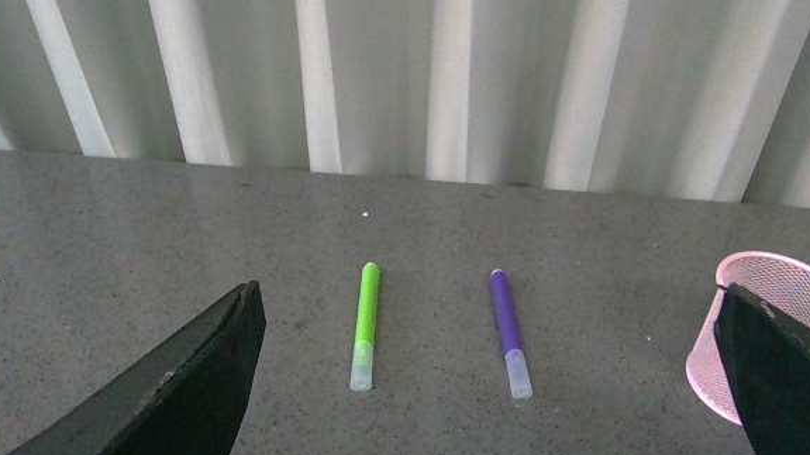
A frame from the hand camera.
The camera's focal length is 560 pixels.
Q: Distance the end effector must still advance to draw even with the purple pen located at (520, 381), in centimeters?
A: Approx. 22.1 cm.
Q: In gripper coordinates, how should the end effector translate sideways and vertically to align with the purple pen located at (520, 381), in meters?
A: Right by 0.058 m / down by 0.274 m.
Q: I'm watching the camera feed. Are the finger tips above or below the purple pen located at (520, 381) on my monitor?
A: Above.
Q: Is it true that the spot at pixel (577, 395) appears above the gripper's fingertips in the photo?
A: No.
